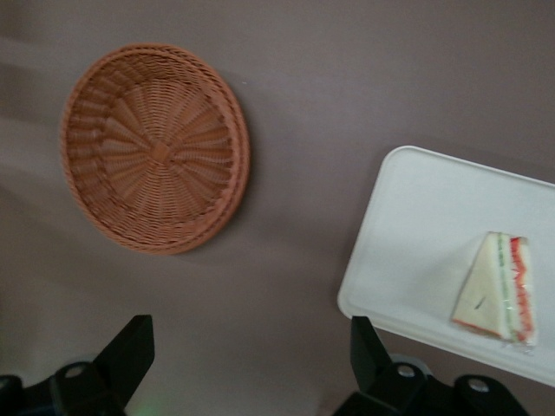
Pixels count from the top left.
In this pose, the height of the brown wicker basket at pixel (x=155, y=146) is 2.4 inches.
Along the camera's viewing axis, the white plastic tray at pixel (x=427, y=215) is 18.5 inches out.
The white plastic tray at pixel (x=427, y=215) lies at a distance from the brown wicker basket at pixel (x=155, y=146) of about 16.3 inches.
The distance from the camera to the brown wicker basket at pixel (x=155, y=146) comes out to 20.2 inches.
